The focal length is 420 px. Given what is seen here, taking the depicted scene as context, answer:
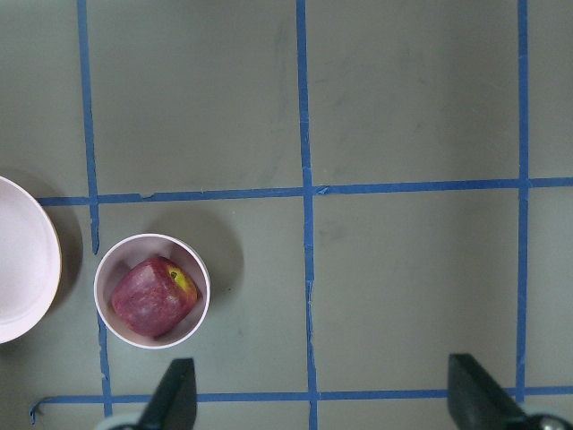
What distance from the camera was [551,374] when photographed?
46.8 centimetres

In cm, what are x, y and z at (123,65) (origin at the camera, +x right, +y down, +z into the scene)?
(-18.2, -16.6, 45.8)

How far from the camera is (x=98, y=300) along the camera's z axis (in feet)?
1.395

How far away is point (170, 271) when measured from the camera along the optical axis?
43.1 cm

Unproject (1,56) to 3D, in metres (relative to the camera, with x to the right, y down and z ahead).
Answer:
(-0.320, -0.179, 0.462)

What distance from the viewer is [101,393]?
490mm

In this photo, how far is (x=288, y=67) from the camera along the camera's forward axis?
0.451 metres

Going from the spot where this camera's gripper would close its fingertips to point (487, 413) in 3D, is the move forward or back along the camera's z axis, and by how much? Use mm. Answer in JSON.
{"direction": "back", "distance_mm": 43}

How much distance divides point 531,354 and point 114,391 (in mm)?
483

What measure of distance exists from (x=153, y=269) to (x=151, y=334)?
70 millimetres

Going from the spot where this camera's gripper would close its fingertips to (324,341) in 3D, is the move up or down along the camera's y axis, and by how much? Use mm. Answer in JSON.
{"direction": "down", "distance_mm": 85}

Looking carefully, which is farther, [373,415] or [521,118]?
[373,415]

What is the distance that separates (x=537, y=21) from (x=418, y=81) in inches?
5.44

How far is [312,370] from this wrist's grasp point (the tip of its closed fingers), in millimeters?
339

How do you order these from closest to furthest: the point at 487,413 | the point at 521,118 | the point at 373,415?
1. the point at 487,413
2. the point at 521,118
3. the point at 373,415

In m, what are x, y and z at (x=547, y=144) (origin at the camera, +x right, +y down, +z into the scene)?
(0.280, -0.078, 0.447)

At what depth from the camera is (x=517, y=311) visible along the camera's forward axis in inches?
18.22

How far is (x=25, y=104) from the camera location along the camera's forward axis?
465 millimetres

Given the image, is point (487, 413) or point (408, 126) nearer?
point (487, 413)

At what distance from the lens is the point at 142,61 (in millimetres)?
457

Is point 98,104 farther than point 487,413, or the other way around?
point 98,104

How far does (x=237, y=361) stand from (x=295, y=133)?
269 mm

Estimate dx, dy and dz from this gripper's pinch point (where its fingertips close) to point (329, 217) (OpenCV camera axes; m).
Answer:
(0.035, -0.057, 0.302)

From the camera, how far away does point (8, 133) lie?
46.8 centimetres

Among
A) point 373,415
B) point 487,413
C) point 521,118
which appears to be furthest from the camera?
point 373,415

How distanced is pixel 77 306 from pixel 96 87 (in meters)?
0.251

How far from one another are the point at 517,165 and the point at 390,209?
144 mm
